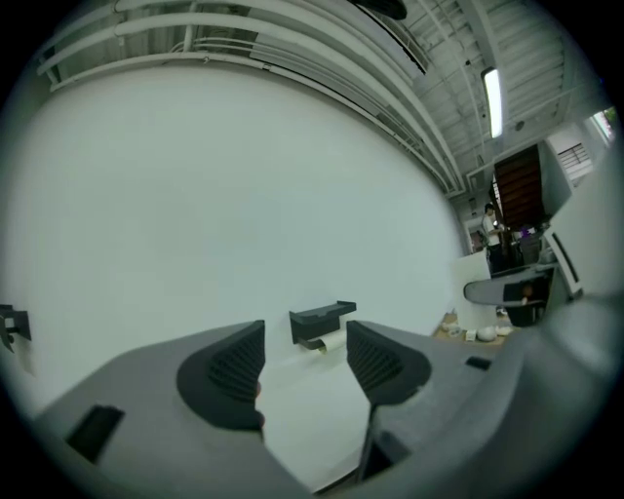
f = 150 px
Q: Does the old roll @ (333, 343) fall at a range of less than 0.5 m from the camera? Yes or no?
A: Yes.
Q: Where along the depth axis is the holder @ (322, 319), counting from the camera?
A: 0.327 m.
